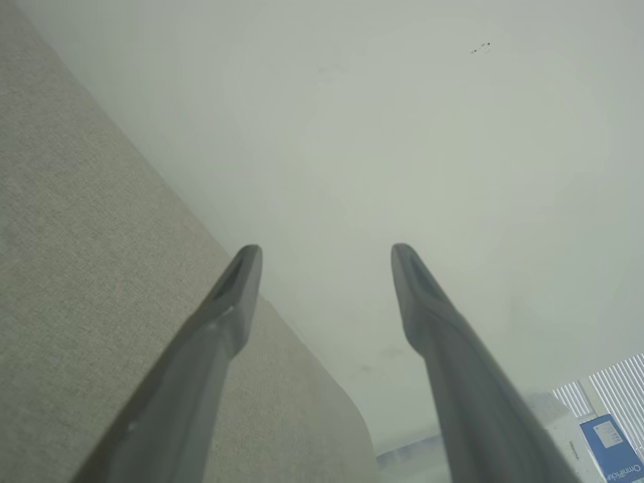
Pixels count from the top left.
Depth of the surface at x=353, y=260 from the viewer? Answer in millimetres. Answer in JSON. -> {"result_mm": 725}
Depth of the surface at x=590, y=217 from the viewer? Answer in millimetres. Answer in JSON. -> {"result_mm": 725}
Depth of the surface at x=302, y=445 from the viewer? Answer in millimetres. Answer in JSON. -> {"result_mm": 408}
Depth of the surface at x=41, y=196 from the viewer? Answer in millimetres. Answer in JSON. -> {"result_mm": 240}
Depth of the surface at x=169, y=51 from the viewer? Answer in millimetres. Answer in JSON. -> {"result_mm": 480}
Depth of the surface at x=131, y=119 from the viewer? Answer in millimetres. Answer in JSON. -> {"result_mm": 522}
